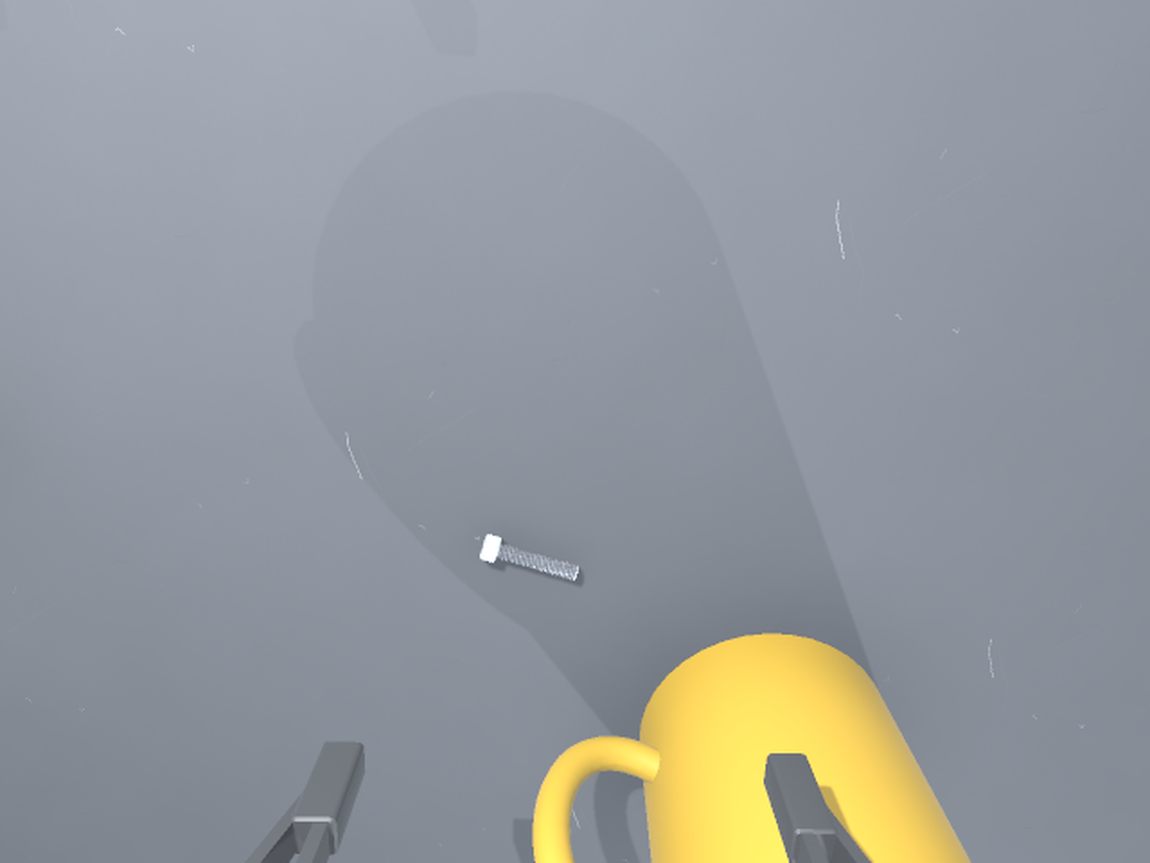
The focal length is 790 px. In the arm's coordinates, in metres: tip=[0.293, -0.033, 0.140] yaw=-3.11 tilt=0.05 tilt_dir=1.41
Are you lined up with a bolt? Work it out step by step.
Bolt: at (525, 558)
Spot straight below the gripper: (570, 539)
Gap right in the image ~ -0.014 m
Gap up in the image ~ -0.004 m
Image right, in the arm's axes = (cos(yaw), sin(yaw)) = (cos(-3.11), sin(-3.11)) = (-1.000, -0.032)
Image up, in the arm's axes = (-sin(yaw), cos(yaw)) = (0.032, -1.000)
Move = gap right * image right + gap up * image up = -0.014 * (-1.000, -0.032) + (-0.004) * (0.032, -1.000) = (0.014, 0.004) m
Target = tip + move = (0.293, -0.033) + (0.014, 0.004) = (0.307, -0.029) m
Length of the move = sqrt(0.014**2 + 0.004**2) = 0.015 m
Lined up (within 0.02 m)? 0.015 < 0.02, so yes
